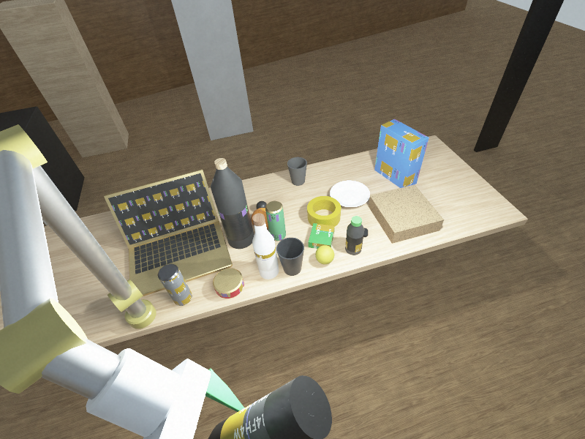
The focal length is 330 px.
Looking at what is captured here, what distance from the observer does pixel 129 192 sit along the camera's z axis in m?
1.02

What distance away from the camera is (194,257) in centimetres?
103.2

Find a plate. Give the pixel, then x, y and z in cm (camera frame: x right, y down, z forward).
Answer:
[350,193], at (21.0, -9.4, 119.9)

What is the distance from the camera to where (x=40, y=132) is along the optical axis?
7.234 ft

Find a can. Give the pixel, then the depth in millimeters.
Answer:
[228, 283], 932 millimeters

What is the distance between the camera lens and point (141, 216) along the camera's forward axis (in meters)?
1.05

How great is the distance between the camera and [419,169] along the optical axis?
3.826ft

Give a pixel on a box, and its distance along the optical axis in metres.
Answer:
(321, 235), 1.039 metres

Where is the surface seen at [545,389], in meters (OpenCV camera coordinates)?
(1.093, 0.736, 1.437)

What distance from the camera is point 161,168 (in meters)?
2.72

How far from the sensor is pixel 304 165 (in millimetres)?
1233

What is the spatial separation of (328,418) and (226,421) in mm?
124

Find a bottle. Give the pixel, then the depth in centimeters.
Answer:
(232, 205), 92.4 centimeters

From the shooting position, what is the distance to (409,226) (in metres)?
1.01

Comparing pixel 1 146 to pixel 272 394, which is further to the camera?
pixel 1 146

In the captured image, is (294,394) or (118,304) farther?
(118,304)

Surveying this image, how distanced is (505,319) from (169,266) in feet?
5.40

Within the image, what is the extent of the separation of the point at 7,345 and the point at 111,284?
0.48 meters

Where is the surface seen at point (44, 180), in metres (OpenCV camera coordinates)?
(-0.353, -0.056, 0.474)

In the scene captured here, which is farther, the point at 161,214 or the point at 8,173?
the point at 161,214

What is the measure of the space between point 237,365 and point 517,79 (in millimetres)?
2475
